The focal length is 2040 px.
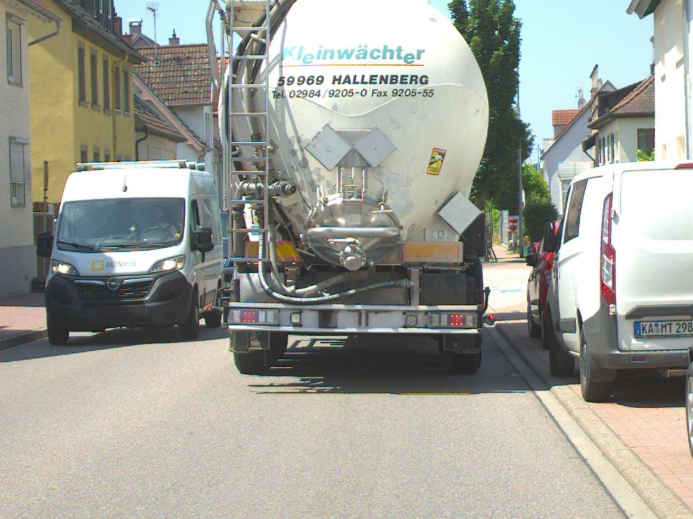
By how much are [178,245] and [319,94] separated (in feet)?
35.5

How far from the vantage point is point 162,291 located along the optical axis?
28160 mm

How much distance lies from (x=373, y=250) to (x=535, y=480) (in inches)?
232

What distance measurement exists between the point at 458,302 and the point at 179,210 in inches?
477

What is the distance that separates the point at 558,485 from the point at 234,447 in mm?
2821

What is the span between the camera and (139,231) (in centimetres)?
3010

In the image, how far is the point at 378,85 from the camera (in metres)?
18.0

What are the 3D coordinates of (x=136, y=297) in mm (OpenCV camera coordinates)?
(-2869, 521, 28060)

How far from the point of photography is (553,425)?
15.5 metres

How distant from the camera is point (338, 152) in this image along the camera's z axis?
58.9ft

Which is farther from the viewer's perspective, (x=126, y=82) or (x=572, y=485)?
(x=126, y=82)

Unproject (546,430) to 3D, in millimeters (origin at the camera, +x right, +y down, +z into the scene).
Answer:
(1485, 1268, 15162)

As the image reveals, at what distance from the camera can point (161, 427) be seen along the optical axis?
50.4 ft

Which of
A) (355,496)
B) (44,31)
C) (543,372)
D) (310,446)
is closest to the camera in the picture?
(355,496)

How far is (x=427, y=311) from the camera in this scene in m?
18.0

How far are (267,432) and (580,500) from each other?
4.08 metres

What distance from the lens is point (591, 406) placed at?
54.8 feet

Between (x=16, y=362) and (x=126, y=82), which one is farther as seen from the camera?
(x=126, y=82)

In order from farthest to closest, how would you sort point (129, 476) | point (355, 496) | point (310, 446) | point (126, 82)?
point (126, 82) > point (310, 446) > point (129, 476) > point (355, 496)

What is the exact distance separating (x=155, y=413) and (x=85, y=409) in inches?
41.5

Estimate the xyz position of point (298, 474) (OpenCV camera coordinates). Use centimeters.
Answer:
(-29, 131, 1254)

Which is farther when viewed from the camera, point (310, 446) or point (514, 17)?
point (514, 17)

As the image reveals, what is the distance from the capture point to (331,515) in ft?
35.2
